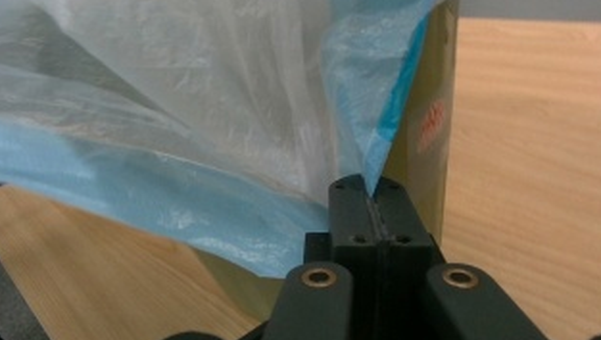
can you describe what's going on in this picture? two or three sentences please a dark gripper has its jaws closed on the edge of a thin, see-through plastic sheet or bag with a blue border. behind the plastic is a yellowish-brown thing with a small red mark on it. it all seems to be over a light wood-grain surface.
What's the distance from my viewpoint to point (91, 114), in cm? 16.9
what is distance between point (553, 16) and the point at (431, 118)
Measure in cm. 184.0
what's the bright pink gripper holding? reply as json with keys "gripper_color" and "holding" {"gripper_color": "black or very dark, not pink", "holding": "the edge of a thin plastic sheet or bag"}
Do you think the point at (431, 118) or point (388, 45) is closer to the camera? point (388, 45)
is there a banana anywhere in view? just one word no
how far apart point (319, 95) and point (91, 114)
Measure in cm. 9.5
